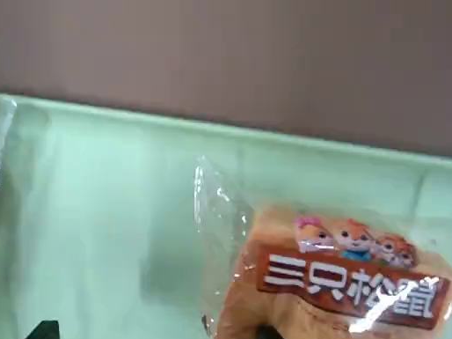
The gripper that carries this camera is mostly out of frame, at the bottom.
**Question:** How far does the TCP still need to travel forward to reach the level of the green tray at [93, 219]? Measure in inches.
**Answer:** 1.3 inches.

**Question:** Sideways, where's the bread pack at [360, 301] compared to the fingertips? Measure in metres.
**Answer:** Right 0.078 metres.

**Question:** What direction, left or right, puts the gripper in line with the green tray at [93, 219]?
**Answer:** Left.

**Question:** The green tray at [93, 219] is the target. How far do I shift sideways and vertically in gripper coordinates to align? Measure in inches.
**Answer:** Left 1.5 inches and up 1.8 inches.

